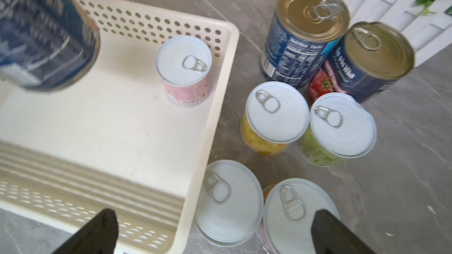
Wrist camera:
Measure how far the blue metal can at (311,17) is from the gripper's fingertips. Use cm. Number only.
23.8
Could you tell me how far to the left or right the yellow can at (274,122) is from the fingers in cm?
right by 7.3
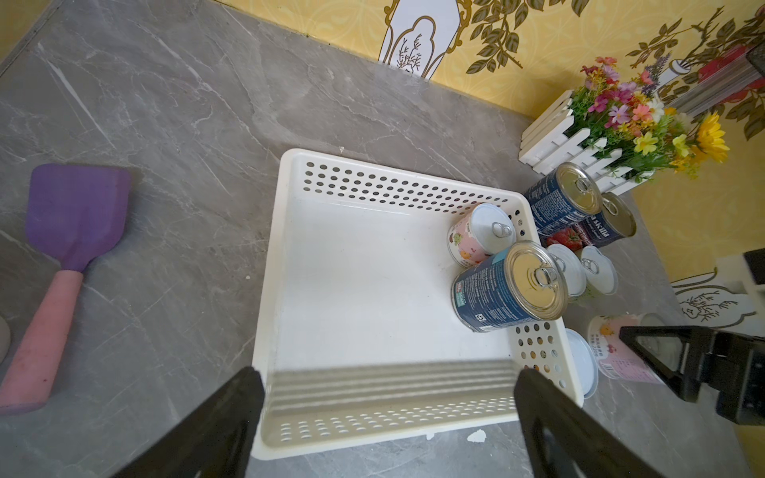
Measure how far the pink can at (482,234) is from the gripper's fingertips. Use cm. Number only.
30.5
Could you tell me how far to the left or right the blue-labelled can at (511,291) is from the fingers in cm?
right by 13.6
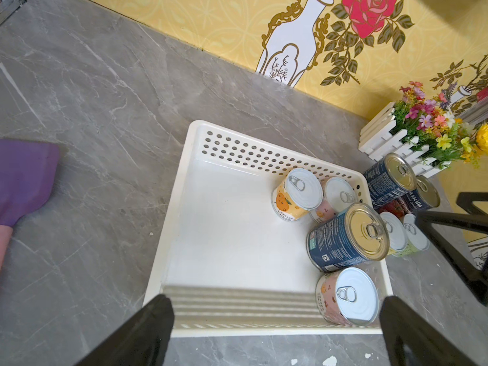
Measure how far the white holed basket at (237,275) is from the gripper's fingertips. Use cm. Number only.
25.8
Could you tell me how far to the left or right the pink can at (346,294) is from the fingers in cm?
right by 11.1
